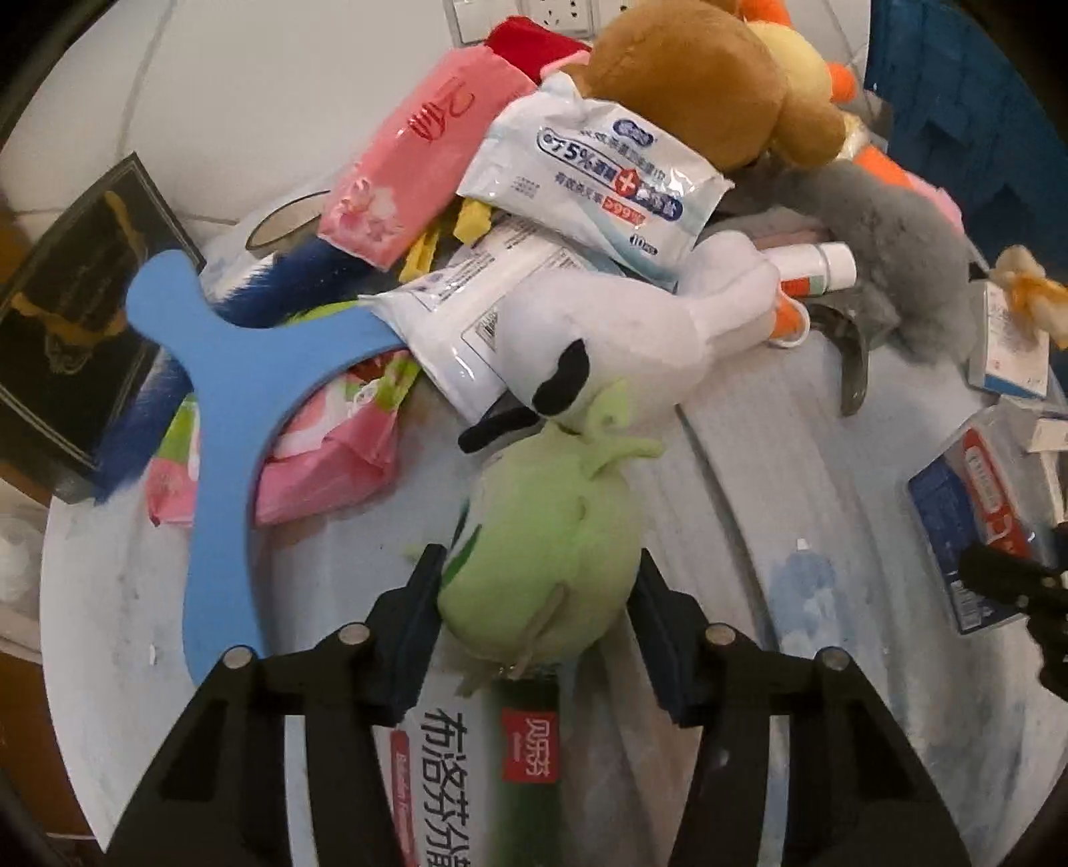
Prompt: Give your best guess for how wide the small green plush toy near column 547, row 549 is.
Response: 4.3 cm.

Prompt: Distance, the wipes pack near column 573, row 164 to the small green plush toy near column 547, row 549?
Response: 14.7 cm.

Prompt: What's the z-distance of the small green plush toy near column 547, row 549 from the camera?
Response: 8.5 cm.

